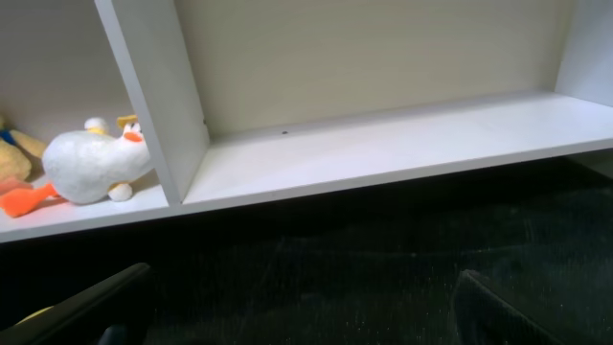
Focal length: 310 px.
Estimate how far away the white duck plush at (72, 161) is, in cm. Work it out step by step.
True span ≈ 7.4 cm
Edge pixels: (68, 132), (78, 203)
Span in the image = √((78 - 68)² + (203 - 132)²) = 72 px
Distance from the camera = focal length × true span / span in the image = 310 × 7.4 / 72 = 31.9 cm
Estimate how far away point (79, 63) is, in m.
0.401
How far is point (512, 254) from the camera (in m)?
0.310
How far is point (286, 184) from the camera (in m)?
0.319
